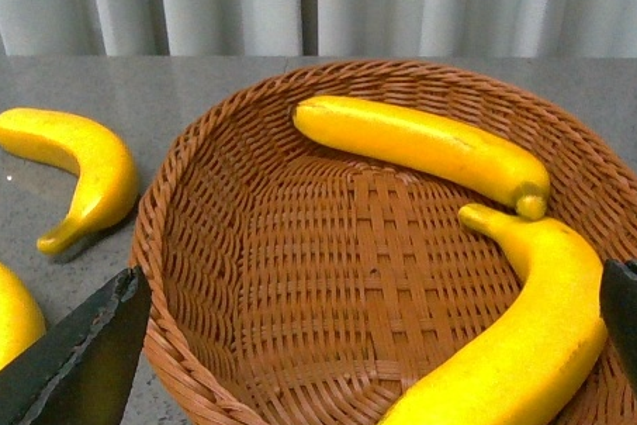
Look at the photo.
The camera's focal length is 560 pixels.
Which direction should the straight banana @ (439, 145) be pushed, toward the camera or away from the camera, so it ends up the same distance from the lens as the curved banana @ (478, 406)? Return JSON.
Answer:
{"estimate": "toward the camera"}
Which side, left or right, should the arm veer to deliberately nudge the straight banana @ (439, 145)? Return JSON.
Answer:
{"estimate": "right"}
